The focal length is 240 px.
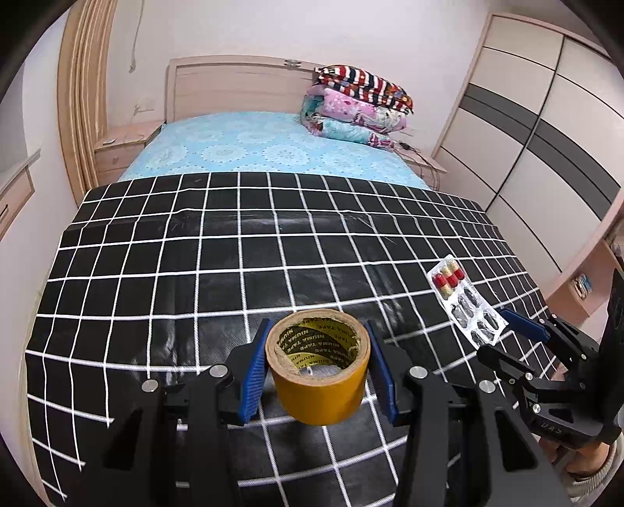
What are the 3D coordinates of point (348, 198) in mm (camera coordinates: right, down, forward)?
(51, -112, 384)

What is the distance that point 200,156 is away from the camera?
2.957 feet

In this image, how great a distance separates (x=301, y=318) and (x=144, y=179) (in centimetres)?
37.8

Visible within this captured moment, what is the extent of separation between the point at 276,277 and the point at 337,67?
1459 millimetres

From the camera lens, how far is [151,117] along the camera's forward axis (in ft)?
3.958

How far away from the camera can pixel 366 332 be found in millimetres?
105

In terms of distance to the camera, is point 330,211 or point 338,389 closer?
point 338,389

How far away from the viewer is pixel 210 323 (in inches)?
7.83

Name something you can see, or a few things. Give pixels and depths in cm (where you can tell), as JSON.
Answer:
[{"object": "black checked cloth", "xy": [234, 253], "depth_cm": 25.7}, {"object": "blue sheet", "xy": [265, 152], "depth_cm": 102.1}, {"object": "wardrobe", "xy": [545, 156]}, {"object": "yellow tape roll", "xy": [317, 380], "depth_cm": 8.6}]

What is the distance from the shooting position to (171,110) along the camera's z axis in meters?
1.229

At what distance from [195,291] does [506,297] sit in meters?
0.481

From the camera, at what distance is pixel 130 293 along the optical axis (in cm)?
19.0

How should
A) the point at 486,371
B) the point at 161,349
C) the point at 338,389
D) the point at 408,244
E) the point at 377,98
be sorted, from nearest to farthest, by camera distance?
the point at 338,389 → the point at 161,349 → the point at 486,371 → the point at 408,244 → the point at 377,98

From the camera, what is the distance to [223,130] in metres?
1.133

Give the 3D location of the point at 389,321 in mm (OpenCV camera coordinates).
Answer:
(79, 62, 250)

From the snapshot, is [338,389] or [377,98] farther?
[377,98]

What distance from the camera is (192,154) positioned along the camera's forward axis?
2.980 feet

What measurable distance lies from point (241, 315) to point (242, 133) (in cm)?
126.5
